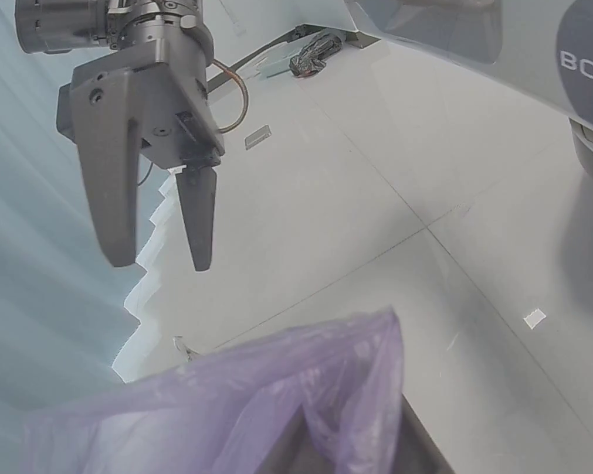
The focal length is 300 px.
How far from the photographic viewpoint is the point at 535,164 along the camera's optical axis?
18.45 inches

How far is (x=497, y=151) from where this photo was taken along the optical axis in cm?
53.6

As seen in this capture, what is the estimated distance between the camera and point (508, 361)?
0.330 meters

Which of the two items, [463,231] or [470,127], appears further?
[470,127]

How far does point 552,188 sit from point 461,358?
13.81 inches

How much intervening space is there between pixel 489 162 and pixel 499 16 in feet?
1.691

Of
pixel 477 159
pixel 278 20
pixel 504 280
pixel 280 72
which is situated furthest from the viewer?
pixel 278 20

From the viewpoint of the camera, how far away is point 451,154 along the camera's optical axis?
0.603m

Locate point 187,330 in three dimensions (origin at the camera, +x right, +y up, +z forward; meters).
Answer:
(-0.260, -0.222, 0.707)

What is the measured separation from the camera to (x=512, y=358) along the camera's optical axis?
32.9 centimetres

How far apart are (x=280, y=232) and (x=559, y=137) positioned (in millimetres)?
673

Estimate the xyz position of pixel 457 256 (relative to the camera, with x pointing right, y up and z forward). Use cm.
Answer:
(26.6, -3.7, 46.3)

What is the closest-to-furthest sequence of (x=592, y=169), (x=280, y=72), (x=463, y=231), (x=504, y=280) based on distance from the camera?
1. (x=592, y=169)
2. (x=504, y=280)
3. (x=463, y=231)
4. (x=280, y=72)

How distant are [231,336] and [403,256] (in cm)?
38.2

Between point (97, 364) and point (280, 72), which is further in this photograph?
point (280, 72)

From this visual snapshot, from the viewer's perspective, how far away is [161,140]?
0.178m

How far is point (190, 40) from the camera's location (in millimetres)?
163

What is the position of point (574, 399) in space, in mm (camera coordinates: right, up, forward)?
(328, -213, 253)

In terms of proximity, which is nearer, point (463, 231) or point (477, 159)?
point (463, 231)

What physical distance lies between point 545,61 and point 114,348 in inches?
36.89

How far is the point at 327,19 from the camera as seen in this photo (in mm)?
1499

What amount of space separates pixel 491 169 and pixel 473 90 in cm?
33.8

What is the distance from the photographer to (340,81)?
3.767 ft
